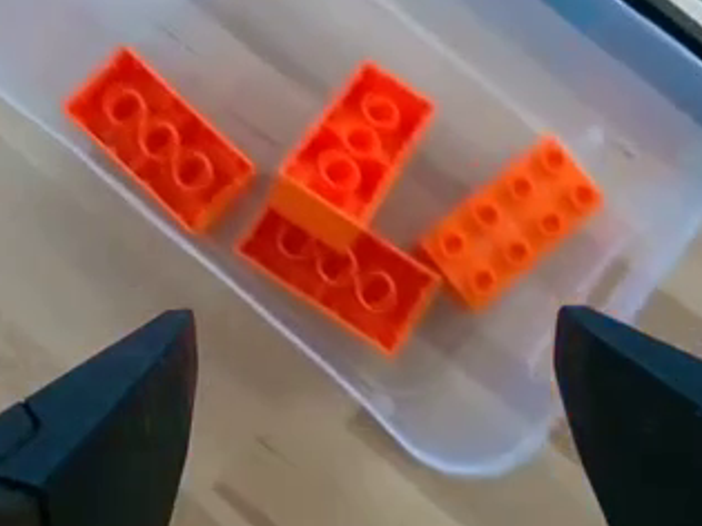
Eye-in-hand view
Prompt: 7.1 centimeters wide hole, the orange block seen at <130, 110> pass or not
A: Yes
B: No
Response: A

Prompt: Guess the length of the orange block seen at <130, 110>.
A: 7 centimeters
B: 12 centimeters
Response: A

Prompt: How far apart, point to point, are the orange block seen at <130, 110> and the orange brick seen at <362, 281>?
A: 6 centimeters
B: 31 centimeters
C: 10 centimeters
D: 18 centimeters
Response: C

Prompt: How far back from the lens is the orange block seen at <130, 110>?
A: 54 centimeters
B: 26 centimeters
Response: B

